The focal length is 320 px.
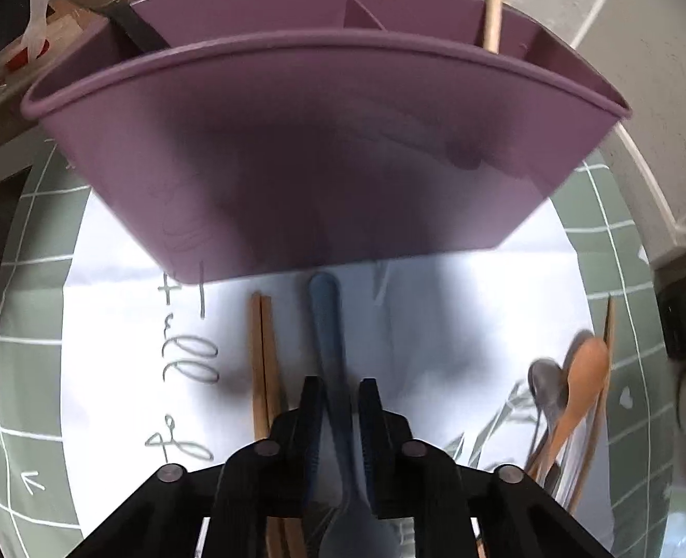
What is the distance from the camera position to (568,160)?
92 mm

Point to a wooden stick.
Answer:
(492, 3)

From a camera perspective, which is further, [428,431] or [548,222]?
[548,222]

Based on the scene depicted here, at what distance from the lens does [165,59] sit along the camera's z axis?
1.67 inches

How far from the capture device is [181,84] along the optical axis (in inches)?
1.93

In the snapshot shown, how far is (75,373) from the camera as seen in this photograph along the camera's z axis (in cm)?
10.8

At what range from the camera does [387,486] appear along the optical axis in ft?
0.213

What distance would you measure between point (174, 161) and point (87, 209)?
128 mm

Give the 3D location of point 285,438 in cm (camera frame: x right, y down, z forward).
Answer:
(-1.6, 4.5, 8.2)

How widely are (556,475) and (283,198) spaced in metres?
0.185

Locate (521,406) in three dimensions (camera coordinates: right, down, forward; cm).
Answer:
(9.0, 6.2, 13.2)

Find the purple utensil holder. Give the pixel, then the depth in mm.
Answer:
(316, 169), 84 mm

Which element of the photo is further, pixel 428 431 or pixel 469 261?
pixel 469 261

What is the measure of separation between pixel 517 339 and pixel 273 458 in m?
0.132

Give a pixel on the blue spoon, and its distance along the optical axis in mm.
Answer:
(337, 344), 133 mm

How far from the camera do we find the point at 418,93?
63 mm

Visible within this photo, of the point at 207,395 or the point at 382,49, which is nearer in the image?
the point at 382,49

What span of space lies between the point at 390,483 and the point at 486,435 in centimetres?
8.4

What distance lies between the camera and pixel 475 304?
14.9cm

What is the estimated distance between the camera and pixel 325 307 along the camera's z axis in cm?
13.7
